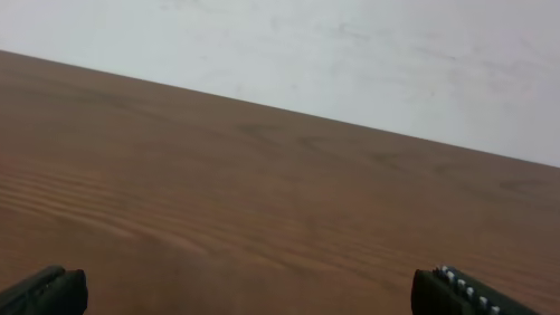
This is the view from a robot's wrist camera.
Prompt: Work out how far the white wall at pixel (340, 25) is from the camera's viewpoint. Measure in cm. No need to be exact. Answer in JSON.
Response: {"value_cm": 56}

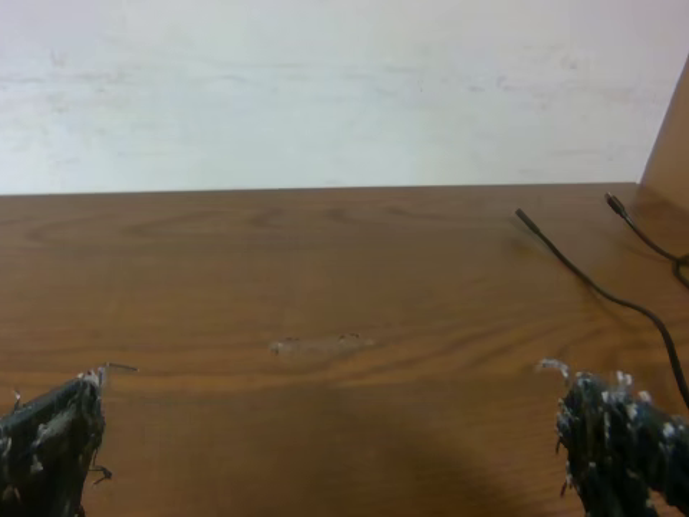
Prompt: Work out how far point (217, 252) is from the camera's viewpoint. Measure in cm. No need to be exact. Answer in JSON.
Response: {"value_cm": 47}

